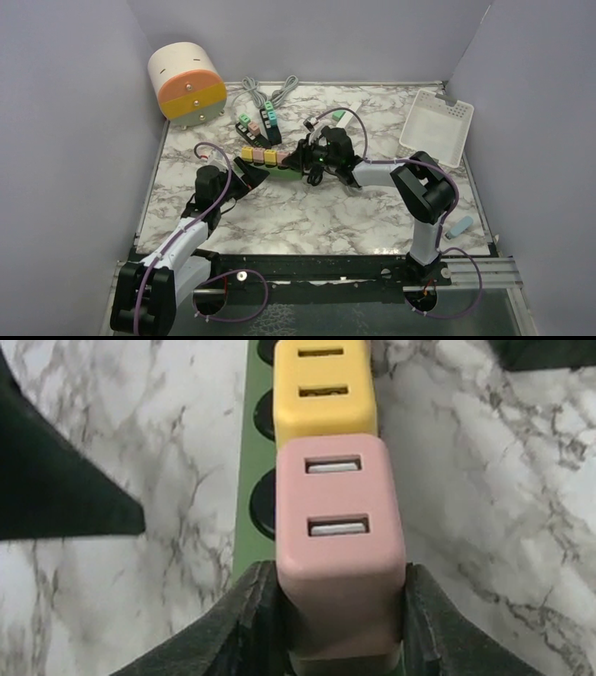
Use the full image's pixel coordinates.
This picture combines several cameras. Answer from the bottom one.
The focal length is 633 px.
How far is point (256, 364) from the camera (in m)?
0.23
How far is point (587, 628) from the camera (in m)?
0.21
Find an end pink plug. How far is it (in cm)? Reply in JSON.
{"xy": [338, 528], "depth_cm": 13.1}
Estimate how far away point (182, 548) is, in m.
0.32
